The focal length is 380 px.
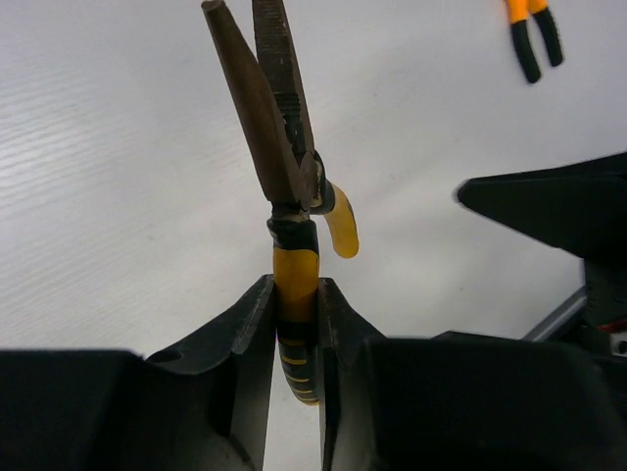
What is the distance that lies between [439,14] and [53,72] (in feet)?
0.982

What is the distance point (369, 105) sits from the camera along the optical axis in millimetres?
306

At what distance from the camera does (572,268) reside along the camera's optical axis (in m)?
0.426

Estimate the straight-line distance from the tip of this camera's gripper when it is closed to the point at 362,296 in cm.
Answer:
17.5

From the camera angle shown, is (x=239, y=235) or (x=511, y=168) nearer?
(x=239, y=235)

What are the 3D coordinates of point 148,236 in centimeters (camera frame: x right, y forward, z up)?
(-10.4, 24.5, 0.3)

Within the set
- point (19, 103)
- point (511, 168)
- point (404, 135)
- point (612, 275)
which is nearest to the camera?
point (612, 275)

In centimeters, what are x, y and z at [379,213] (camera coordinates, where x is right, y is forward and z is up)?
(5.8, 31.6, 2.4)

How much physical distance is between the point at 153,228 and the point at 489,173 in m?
0.302

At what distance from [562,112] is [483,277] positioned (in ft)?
0.662

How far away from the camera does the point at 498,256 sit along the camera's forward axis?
37.7 cm

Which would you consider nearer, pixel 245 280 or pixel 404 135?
pixel 245 280

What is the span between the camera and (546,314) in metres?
0.414

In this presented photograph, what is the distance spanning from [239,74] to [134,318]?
0.210 m

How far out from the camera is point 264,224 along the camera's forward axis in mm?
277

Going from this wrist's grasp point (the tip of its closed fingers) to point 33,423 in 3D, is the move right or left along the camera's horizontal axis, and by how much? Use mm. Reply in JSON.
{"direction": "left", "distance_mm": 16}

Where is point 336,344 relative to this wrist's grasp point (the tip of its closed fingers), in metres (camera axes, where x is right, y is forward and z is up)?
(0.011, -0.068, -0.005)

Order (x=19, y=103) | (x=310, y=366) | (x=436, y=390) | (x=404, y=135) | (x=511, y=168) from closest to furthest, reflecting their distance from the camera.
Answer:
(x=436, y=390) → (x=310, y=366) → (x=19, y=103) → (x=404, y=135) → (x=511, y=168)

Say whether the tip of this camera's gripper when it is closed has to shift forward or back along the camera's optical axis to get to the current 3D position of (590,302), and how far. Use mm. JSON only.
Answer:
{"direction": "forward", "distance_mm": 32}

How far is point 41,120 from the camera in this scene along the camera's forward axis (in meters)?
0.218

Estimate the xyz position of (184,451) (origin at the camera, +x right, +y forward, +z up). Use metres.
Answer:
(-0.016, 0.050, -0.028)

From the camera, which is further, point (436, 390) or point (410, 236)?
point (410, 236)

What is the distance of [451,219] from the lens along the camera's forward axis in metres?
0.348

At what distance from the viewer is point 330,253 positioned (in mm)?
300

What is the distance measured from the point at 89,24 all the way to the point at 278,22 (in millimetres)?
195

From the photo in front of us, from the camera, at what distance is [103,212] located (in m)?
0.234

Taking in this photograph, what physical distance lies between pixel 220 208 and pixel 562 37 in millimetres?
399
